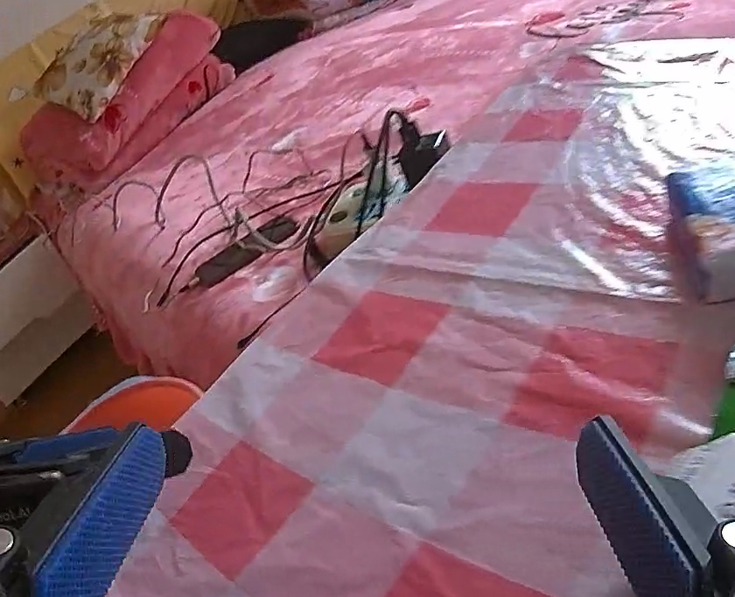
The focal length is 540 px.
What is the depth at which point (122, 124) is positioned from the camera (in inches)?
54.60

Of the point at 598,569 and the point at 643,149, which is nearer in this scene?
the point at 598,569

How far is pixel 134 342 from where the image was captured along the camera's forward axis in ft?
2.839

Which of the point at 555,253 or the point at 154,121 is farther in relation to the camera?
the point at 154,121

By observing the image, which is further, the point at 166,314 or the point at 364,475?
the point at 166,314

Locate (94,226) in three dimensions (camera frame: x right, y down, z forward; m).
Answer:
(-0.625, -0.159, 1.112)

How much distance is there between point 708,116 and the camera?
29.3 cm

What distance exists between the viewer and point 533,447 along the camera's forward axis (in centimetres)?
18.4

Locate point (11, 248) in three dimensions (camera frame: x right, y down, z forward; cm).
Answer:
(-114.6, -14.9, 145.7)

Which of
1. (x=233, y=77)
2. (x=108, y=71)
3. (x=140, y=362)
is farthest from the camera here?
(x=233, y=77)

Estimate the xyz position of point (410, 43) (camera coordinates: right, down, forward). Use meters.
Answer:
(0.097, -0.575, 1.117)

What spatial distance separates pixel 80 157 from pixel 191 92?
417 mm

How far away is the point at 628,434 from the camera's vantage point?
170mm

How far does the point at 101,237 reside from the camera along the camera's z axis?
1035mm

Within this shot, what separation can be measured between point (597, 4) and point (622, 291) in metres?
0.933

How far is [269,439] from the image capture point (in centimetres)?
24.3

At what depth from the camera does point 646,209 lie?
0.255 meters

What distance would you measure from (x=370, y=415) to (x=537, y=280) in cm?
10.2

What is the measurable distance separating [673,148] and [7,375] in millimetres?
1873

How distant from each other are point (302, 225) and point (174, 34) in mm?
1221

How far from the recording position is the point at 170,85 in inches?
58.68

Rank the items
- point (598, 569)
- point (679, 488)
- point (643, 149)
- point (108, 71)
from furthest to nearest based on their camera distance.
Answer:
point (108, 71) → point (643, 149) → point (598, 569) → point (679, 488)

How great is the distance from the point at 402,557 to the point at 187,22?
68.97 inches
